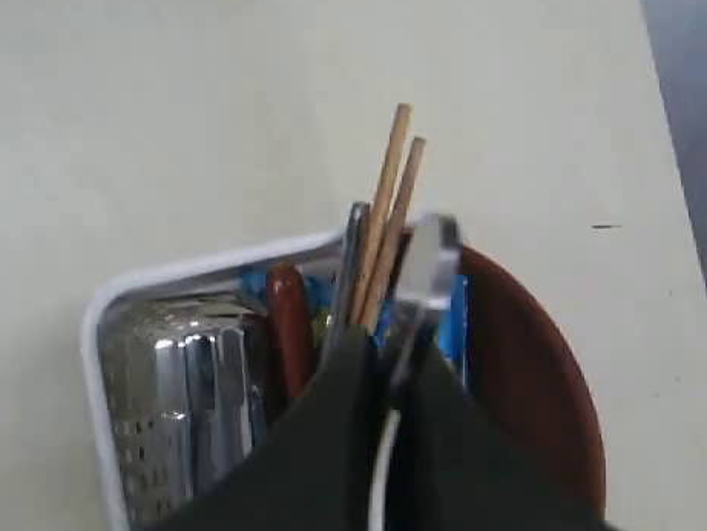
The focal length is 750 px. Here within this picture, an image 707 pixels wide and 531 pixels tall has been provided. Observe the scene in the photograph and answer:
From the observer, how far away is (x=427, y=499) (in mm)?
74

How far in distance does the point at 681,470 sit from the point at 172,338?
1.123ft

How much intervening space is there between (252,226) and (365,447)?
0.262 metres

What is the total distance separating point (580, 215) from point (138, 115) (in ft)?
0.827

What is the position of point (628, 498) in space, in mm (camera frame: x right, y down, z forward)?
(157, 132, 448)

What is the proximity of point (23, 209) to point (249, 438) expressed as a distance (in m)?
0.126

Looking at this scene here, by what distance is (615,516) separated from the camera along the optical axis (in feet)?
1.454

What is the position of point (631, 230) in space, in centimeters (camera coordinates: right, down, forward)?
(16.6, -2.1, 45.2)

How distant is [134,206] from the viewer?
31.9 cm

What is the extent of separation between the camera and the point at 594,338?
0.437m

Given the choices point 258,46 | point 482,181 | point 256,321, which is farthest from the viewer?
point 482,181

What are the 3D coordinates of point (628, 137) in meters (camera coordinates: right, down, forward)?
(0.166, -0.077, 0.451)

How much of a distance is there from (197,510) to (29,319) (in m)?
0.259

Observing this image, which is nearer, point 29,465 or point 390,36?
point 29,465

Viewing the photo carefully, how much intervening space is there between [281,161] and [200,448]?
5.37 inches

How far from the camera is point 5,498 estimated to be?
0.988ft

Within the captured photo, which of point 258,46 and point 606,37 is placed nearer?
point 258,46

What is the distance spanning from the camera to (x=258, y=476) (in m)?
0.076

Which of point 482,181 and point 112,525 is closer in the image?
point 112,525

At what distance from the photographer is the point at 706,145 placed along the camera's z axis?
0.734 m

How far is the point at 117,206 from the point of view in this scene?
1.038ft

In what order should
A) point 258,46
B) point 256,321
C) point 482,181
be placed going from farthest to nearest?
point 482,181 → point 258,46 → point 256,321

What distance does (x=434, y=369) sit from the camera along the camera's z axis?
0.103 meters
